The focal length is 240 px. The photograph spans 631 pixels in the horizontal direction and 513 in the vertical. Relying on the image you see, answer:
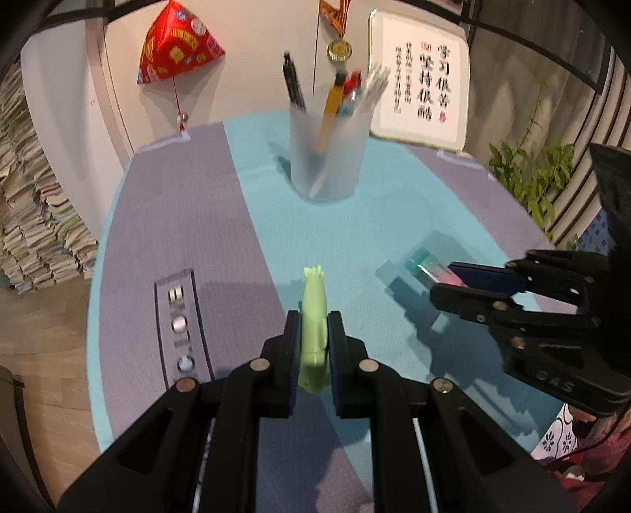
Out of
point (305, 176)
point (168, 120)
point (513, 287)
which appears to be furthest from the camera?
point (168, 120)

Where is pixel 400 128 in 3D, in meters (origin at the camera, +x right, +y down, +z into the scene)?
(0.135, -0.207, 0.333)

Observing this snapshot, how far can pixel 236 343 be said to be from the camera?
0.154 m

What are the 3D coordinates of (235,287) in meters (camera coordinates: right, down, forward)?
(-0.064, 0.023, 0.180)

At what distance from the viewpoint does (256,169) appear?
0.270 metres

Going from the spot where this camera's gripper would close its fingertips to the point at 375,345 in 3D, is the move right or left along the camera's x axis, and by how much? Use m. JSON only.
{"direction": "right", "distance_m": 0.041}

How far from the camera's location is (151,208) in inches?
8.79

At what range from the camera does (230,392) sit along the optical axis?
0.063 m

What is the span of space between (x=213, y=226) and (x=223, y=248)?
0.030 m

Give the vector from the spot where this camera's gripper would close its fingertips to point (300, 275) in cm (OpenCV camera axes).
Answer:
(-1.3, -2.1, 6.0)

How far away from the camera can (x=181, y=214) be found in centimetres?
22.0

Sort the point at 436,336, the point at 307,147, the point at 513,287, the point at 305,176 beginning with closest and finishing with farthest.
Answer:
the point at 513,287 → the point at 436,336 → the point at 307,147 → the point at 305,176

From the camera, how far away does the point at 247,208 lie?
0.756 feet

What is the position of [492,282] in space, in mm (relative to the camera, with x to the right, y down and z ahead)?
(114, 16, 126)

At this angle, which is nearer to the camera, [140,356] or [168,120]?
[140,356]

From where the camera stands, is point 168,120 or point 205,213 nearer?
point 205,213

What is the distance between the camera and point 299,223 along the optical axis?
223mm

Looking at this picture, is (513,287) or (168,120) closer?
(513,287)

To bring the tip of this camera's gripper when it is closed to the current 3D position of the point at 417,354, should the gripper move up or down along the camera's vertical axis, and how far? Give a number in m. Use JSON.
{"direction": "down", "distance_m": 0.036}

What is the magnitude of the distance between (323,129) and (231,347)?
177 millimetres

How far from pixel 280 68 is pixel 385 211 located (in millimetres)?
506

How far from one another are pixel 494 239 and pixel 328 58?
0.582 metres

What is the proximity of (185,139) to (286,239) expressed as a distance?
284 millimetres

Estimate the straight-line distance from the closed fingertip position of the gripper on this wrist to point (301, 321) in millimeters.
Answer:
14

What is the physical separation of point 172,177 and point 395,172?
0.289m

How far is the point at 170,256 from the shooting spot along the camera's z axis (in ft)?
0.624

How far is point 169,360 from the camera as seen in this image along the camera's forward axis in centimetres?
13.9
